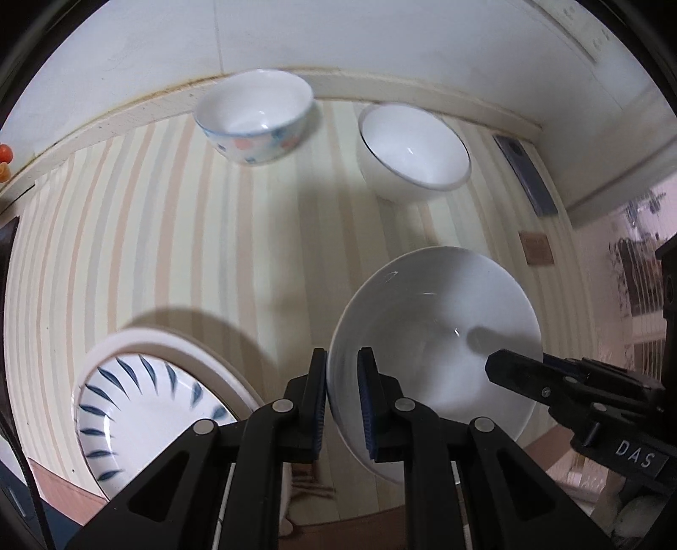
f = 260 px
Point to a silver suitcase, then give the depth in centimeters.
Not in the image
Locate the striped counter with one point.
(x=169, y=237)
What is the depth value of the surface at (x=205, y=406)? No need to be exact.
16 centimetres
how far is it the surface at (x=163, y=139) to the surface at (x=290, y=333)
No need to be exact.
28 centimetres
